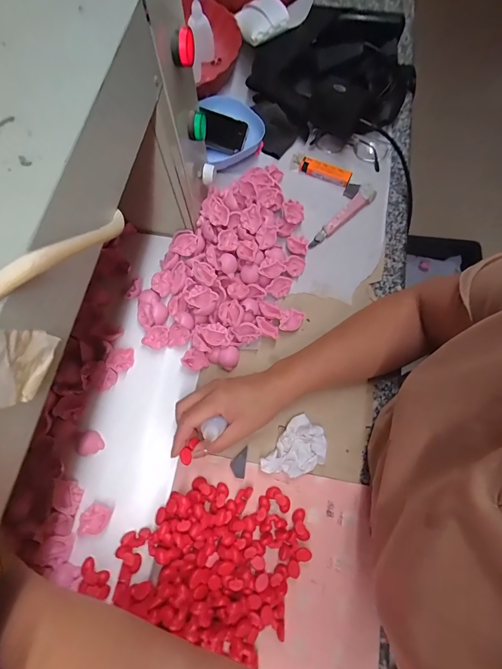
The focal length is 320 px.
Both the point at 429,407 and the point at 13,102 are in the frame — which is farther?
the point at 429,407

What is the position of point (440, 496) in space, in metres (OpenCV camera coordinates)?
(0.143, 0.123, 0.246)

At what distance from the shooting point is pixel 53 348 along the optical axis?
7.55 inches

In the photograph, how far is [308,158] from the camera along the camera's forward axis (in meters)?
0.511

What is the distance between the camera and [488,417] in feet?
0.774

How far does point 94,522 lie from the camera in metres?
0.349

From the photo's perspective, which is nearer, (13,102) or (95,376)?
(13,102)

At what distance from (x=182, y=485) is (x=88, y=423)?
0.441 ft

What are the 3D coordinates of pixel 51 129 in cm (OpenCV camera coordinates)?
(-11.6, -11.9, 18.9)

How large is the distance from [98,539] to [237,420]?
0.201 metres

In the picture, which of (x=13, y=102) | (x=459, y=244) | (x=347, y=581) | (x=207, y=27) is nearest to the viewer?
(x=13, y=102)

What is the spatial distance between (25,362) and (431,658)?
0.287 metres

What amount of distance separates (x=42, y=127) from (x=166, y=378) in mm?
281

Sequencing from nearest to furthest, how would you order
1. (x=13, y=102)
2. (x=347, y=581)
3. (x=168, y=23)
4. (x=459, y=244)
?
1. (x=13, y=102)
2. (x=168, y=23)
3. (x=347, y=581)
4. (x=459, y=244)

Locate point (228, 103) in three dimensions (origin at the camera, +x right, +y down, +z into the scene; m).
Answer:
(-0.036, -0.372, 0.524)

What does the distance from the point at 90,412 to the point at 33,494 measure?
99mm

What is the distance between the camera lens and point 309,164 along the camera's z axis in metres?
0.508

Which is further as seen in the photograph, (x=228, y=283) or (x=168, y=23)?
(x=228, y=283)

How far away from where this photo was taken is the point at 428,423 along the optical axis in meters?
0.280

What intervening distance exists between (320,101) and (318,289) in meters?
0.286

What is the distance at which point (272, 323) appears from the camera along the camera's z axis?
43.8 centimetres

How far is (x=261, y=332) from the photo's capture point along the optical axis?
418 millimetres

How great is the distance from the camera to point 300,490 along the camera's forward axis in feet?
1.250
